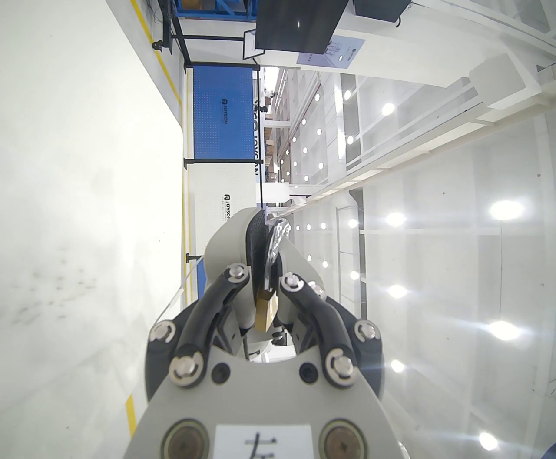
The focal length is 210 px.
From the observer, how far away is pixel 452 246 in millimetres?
3709

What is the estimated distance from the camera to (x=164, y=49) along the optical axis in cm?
206.8

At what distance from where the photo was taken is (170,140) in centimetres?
52.4

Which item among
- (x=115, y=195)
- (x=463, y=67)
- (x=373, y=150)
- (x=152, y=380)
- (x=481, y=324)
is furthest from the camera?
(x=373, y=150)

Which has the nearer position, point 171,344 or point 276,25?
point 171,344

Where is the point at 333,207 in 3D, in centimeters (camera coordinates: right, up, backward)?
(197.3, 68.4, -649.5)

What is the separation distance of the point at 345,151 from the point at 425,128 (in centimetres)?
203.4

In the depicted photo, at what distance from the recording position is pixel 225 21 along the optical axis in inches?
89.15

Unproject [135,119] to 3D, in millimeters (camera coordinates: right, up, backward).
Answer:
(-231, 188, -344)

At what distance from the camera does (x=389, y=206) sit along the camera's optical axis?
4.807 meters

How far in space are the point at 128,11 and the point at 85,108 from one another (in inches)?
79.96

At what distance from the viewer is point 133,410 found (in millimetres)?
1456

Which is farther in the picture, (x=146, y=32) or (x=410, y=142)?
(x=410, y=142)

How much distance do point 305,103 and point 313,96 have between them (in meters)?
0.292

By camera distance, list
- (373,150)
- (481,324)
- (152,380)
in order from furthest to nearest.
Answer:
(373,150), (481,324), (152,380)

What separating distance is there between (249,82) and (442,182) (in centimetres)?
394.9

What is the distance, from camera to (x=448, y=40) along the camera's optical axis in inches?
96.89

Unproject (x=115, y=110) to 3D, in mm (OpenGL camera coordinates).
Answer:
(-224, 171, -286)

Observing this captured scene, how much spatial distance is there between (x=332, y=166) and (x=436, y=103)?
2.692 m

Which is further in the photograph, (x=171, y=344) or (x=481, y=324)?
(x=481, y=324)

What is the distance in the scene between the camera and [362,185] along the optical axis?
215.31 inches

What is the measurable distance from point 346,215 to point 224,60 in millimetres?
4775

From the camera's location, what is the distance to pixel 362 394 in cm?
5.5
